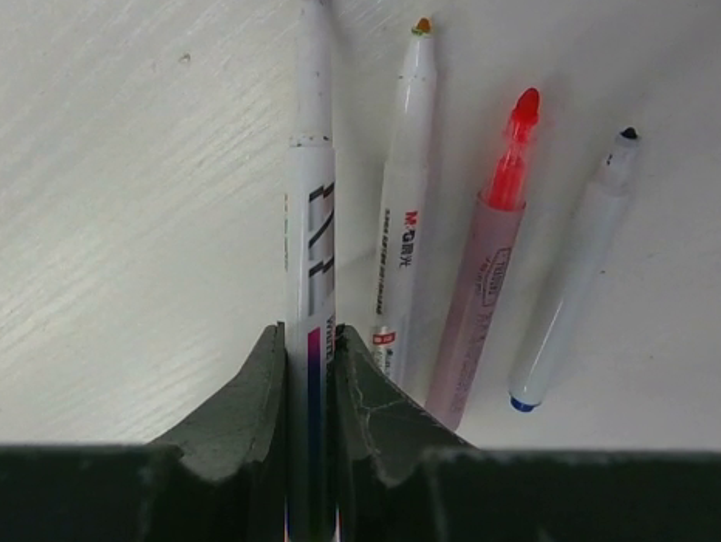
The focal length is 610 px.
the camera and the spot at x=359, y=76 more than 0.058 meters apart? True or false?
True.
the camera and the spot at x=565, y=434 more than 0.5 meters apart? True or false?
False.
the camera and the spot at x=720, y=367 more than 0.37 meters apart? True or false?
False.
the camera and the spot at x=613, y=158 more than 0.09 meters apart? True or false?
True.
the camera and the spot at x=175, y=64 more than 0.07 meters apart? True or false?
True.
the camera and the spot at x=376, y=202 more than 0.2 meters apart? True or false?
False.
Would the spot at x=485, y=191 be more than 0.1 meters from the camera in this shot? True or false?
True.
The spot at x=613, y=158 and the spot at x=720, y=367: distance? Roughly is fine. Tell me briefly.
distance from the spot at x=613, y=158 to the spot at x=720, y=367 is roughly 0.08 meters
